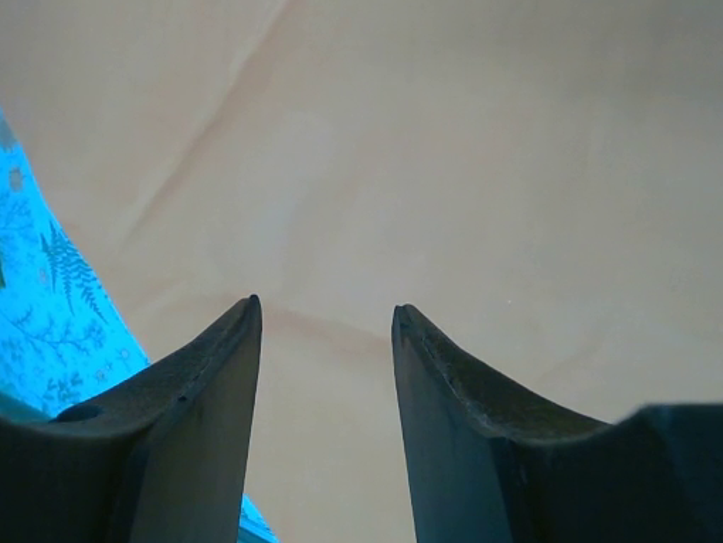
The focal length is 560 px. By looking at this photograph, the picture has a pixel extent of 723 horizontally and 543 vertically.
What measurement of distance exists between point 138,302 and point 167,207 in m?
0.079

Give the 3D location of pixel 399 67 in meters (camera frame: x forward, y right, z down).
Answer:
(0.251, 0.017, -0.093)

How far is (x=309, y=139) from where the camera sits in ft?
0.932

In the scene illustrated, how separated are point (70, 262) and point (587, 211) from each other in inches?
14.51

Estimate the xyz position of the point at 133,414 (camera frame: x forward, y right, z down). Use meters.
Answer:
(0.073, -0.030, 0.019)

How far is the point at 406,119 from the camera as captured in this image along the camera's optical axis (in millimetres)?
255

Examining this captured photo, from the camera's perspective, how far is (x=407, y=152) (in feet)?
0.849

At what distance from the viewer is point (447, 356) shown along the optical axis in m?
0.105

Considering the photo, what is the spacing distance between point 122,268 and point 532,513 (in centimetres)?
37.7

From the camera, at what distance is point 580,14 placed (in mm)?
211

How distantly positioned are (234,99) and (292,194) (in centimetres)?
6.4

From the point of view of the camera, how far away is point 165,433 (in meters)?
0.065

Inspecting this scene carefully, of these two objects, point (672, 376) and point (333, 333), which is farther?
point (333, 333)

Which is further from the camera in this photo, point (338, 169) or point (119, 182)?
point (119, 182)

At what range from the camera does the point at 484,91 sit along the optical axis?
0.235 meters

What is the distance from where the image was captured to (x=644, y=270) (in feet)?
0.728

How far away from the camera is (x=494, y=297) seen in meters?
0.255

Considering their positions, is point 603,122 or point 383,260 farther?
point 383,260

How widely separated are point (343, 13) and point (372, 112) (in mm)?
49

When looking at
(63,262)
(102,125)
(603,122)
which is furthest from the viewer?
(63,262)

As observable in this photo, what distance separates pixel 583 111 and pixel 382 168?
9.2 centimetres

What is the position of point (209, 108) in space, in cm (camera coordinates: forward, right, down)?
(31.2, -8.8, -9.4)

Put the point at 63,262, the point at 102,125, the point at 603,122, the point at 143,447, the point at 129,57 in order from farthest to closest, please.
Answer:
the point at 63,262
the point at 102,125
the point at 129,57
the point at 603,122
the point at 143,447
